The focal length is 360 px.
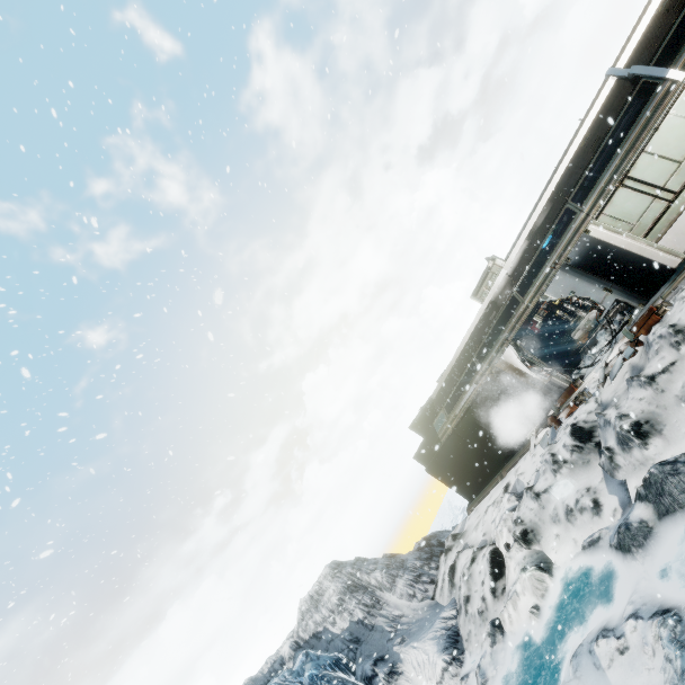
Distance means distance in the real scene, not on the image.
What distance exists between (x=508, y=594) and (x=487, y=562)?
4.81 feet

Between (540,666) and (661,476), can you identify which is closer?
(661,476)

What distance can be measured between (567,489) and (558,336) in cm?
1404

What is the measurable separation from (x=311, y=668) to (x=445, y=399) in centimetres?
1384

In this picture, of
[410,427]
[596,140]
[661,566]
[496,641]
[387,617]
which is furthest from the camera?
[410,427]

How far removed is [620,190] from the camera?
34.6 feet

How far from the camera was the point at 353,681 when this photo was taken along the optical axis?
46.9 feet

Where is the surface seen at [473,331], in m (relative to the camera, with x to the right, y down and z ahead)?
(6.60, -0.52, 17.91)

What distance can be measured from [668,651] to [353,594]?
15747mm

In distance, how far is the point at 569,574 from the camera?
9.41 m

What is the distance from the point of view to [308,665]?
1626 centimetres

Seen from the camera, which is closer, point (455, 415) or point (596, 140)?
point (596, 140)

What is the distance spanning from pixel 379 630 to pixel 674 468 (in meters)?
14.9

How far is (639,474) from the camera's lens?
853cm

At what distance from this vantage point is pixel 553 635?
880cm

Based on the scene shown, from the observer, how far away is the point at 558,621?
29.4 ft

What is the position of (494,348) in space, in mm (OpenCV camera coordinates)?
(6538, 278, 15374)

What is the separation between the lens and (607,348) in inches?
482

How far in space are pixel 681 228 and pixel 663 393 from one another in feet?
17.0

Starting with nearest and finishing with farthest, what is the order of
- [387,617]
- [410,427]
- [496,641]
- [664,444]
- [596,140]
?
[664,444] < [496,641] < [596,140] < [387,617] < [410,427]

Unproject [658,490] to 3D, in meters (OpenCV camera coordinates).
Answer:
(6.47, 3.03, 7.27)

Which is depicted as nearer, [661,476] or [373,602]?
[661,476]

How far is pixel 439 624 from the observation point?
1383 cm
